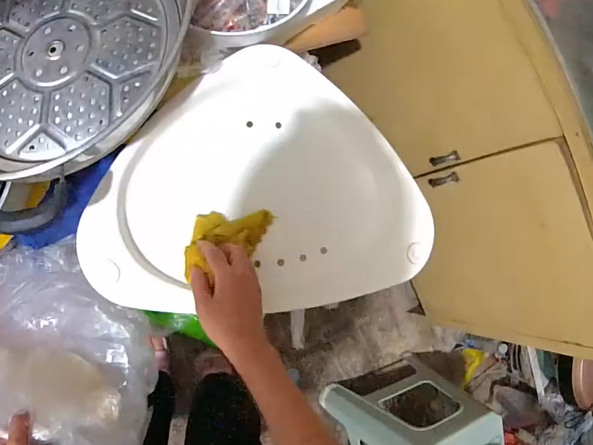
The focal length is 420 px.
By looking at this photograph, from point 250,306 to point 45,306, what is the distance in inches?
12.21

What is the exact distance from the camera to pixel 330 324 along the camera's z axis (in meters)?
1.191

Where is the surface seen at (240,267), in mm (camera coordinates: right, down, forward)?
(-62, 49, 451)

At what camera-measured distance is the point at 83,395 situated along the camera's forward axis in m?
0.407

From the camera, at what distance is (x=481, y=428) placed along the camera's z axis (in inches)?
33.60

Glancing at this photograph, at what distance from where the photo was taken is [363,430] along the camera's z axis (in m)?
1.001

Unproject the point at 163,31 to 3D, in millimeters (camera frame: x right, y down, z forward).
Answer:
(-160, -236, 447)

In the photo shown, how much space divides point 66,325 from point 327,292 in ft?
1.216

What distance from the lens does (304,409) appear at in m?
0.346

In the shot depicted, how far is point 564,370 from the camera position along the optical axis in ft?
3.087

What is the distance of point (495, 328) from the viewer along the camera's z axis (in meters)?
0.983

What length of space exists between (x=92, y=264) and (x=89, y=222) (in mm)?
48

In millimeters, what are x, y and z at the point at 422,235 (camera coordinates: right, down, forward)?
(178, 15, 573)

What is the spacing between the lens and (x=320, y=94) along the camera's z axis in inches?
22.12

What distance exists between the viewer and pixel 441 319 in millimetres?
1197
